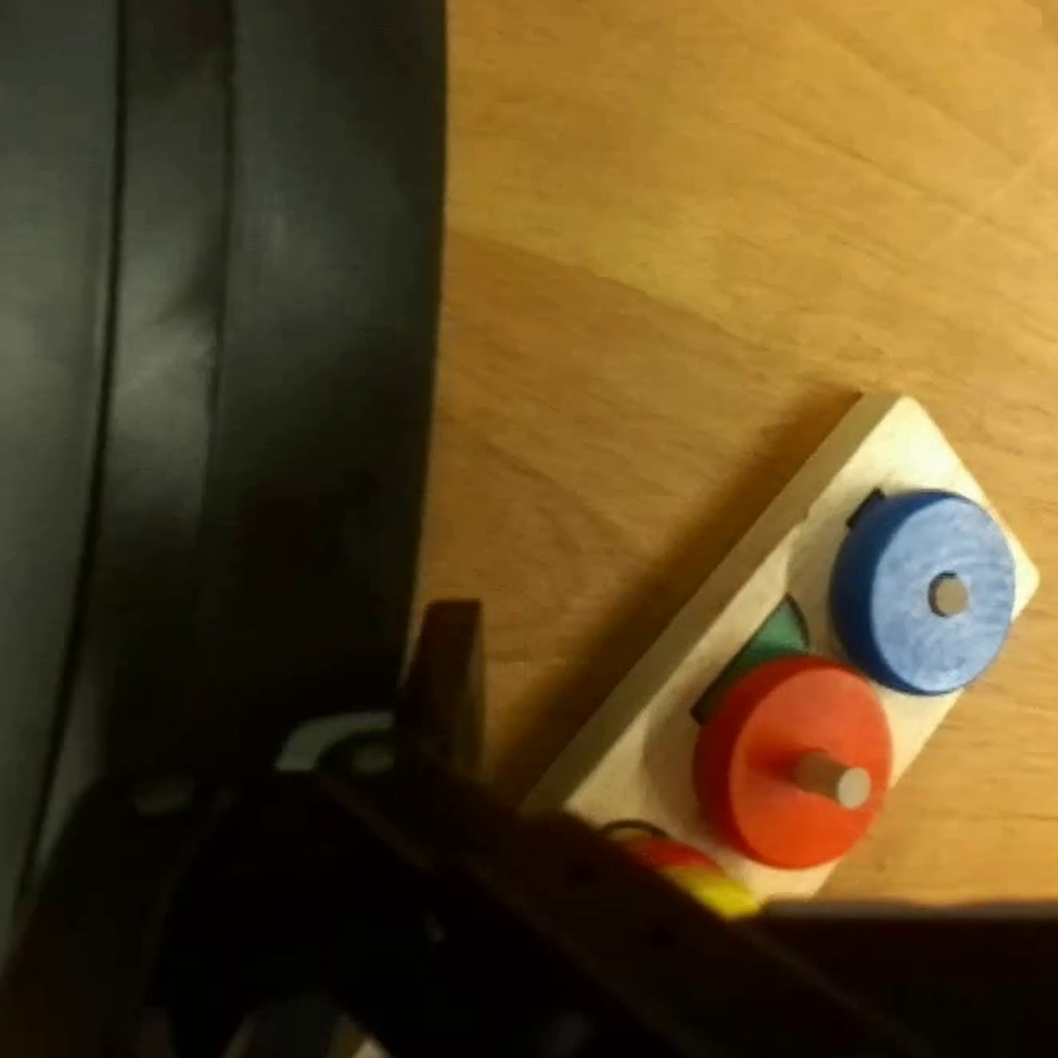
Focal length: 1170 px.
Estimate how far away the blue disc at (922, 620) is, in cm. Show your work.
Real span ≈ 3.7 cm
Endpoints: (922, 489), (922, 696)
Span in the image = 696 - 489 = 207 px
Depth = focal length * real span / span in the image = 1170 * 3.7 / 207 = 20.9 cm
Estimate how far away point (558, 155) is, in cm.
19.6
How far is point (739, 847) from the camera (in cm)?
19.6
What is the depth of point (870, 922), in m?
0.10
